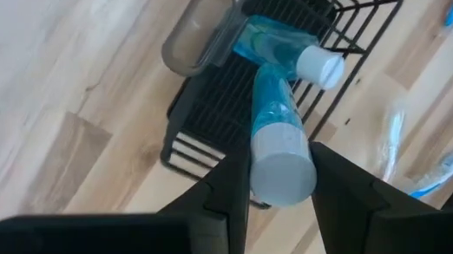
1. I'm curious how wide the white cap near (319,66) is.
roughly 1.1in
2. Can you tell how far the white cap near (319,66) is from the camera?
I'd estimate 6.5in.
